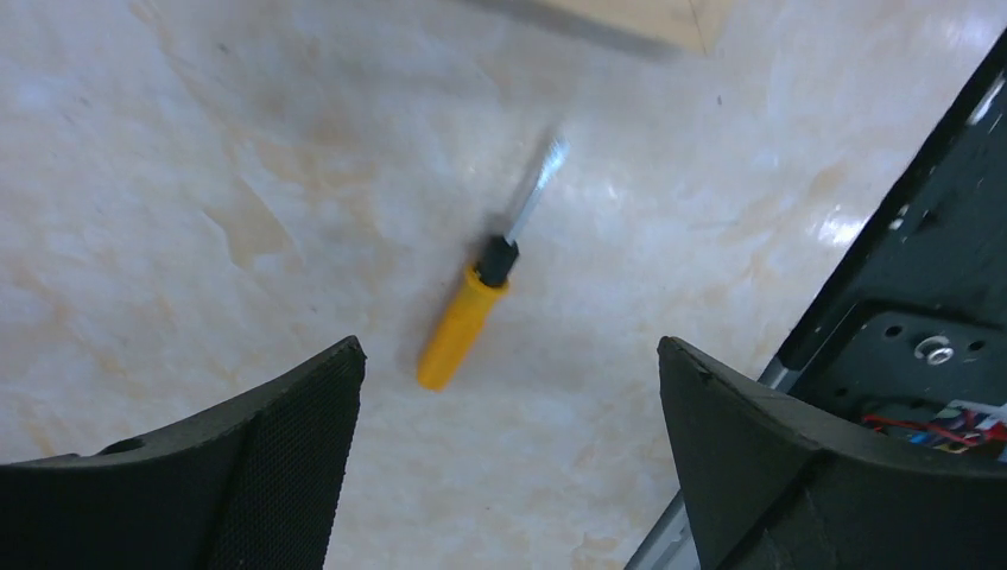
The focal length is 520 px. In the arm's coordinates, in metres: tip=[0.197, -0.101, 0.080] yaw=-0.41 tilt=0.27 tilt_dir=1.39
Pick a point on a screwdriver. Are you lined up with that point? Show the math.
Screwdriver: at (483, 279)
Going straight down, the gripper lands at: (523, 235)
Error right in the picture: about -0.016 m
Error up in the picture: about -0.014 m
Picture right, in the arm's axes = (cos(yaw), sin(yaw)) = (cos(-0.41), sin(-0.41)) = (0.917, -0.399)
Picture up, in the arm's axes = (-sin(yaw), cos(yaw)) = (0.399, 0.917)
Move = error right * picture right + error up * picture up = -0.016 * (0.917, -0.399) + (-0.014) * (0.399, 0.917) = (-0.020, -0.006) m
New position = tip + move = (0.197, -0.101) + (-0.020, -0.006) = (0.177, -0.107) m
Distance to move = sqrt((-0.020)^2 + (-0.006)^2) = 0.021 m
Lined up (within 0.02 m)? 0.021 >= 0.02, so no
